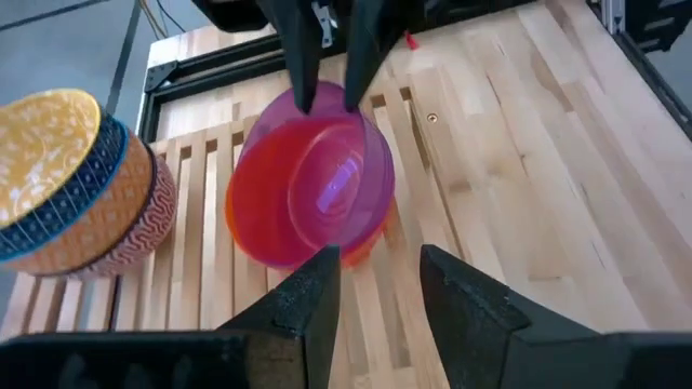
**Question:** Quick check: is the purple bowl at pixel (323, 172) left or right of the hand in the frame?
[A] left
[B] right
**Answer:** A

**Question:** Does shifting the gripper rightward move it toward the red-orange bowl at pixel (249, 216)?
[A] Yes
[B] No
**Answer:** B

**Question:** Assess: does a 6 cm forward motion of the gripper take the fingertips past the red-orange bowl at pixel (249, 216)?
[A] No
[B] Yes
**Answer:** A

